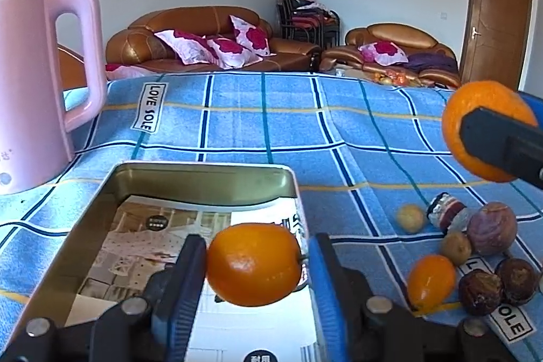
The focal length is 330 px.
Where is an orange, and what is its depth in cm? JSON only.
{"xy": [252, 261], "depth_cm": 11.5}
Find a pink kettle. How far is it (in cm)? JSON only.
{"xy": [16, 123], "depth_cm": 26.9}
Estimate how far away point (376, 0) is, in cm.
372.8
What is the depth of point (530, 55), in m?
2.955
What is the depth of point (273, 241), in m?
0.120
